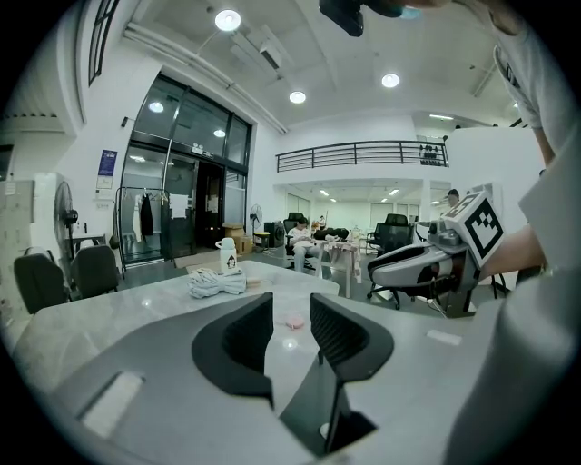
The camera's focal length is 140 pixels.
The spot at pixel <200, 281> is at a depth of 0.40 meters.
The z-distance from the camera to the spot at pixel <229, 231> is 3.55 meters.
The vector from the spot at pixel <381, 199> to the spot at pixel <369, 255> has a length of 4.57 meters.
